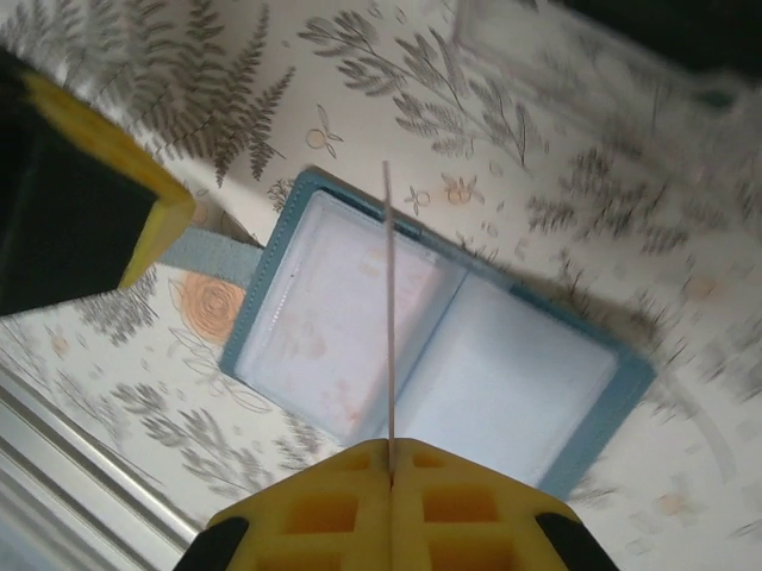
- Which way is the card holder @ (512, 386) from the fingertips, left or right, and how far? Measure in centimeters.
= 4.7 to the right
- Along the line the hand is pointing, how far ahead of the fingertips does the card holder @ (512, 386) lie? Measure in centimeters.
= 7.2
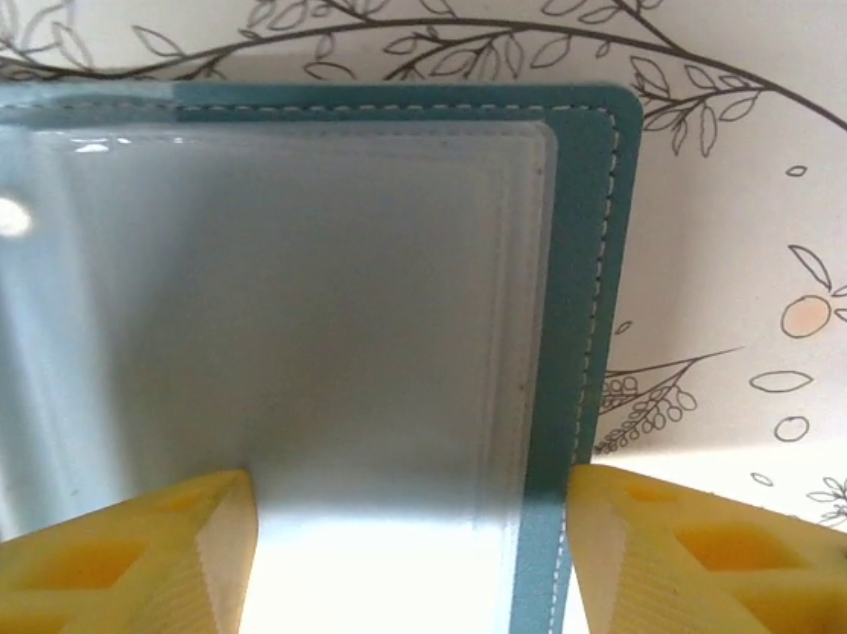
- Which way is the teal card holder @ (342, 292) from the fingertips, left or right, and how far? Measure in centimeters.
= 1.0 to the left
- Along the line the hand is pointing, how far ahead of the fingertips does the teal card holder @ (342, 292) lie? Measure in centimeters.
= 0.5
